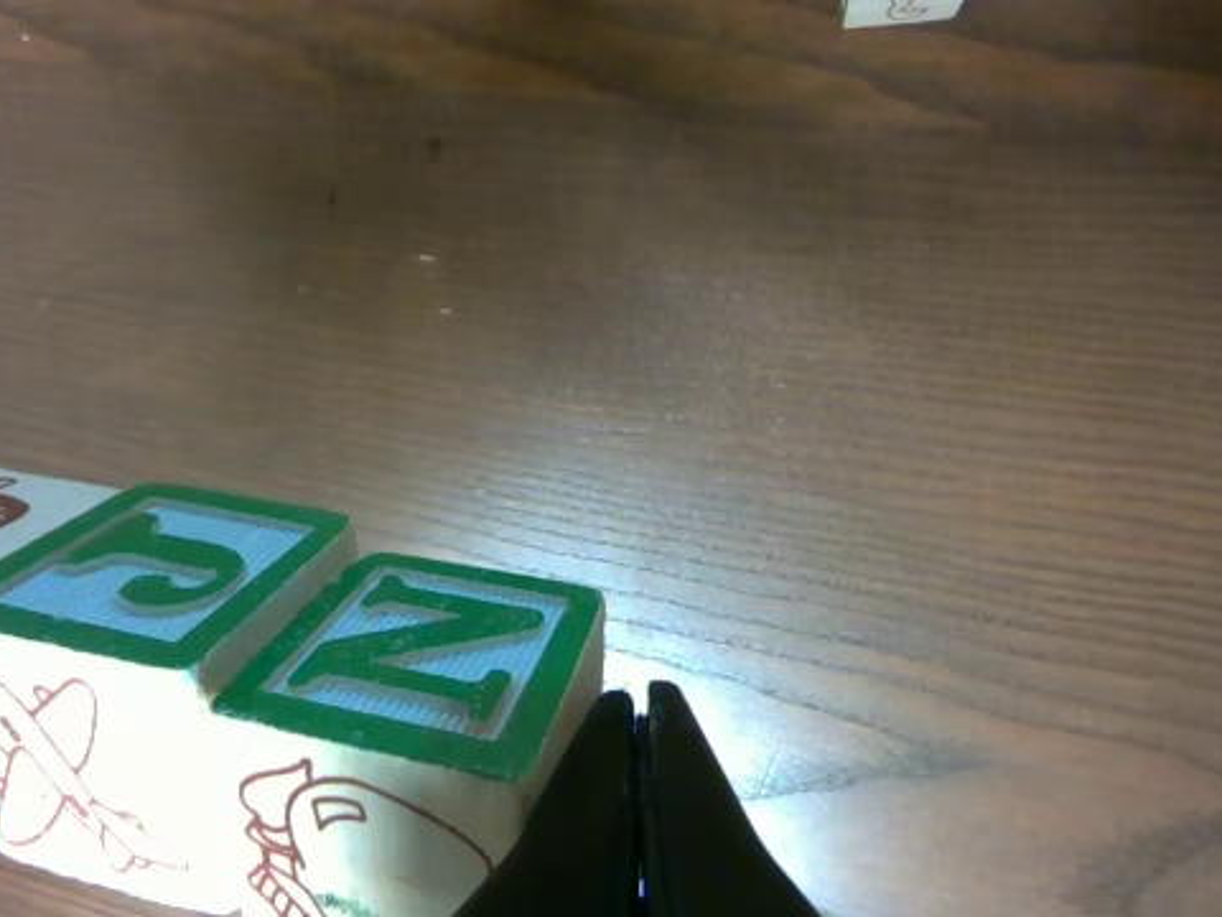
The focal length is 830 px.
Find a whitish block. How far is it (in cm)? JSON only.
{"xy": [90, 640], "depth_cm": 8.4}
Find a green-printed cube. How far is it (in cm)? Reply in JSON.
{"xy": [411, 699], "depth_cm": 8.6}
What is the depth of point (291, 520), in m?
0.108
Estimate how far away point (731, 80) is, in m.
0.239
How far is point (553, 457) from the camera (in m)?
0.256
